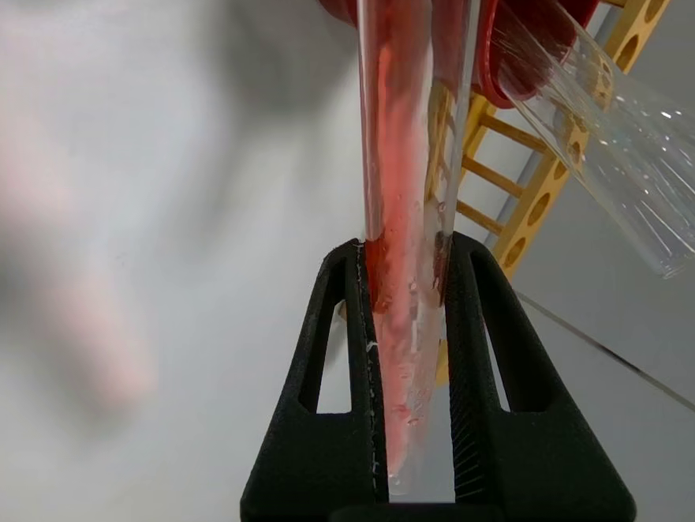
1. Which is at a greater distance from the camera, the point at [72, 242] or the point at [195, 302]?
the point at [195, 302]
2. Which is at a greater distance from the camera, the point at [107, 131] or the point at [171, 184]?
the point at [171, 184]
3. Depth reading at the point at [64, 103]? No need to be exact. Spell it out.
one hundred sixty-four millimetres
